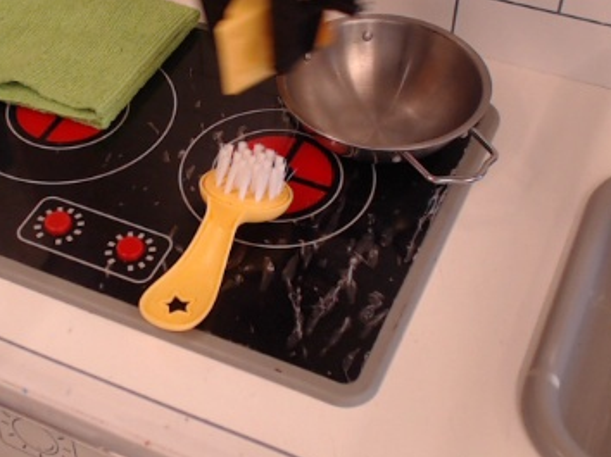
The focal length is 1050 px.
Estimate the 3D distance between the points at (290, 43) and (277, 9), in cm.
1.7
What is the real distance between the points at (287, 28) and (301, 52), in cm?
2.6
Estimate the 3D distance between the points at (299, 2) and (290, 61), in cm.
3.3
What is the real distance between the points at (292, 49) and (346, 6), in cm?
3.3
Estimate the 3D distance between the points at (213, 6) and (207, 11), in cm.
0.5
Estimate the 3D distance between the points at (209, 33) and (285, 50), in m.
0.042
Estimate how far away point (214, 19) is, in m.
0.471
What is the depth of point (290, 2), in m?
0.437
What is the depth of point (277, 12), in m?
0.445
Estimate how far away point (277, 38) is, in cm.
45.5
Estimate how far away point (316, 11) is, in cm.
46.4
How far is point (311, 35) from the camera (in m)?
0.473
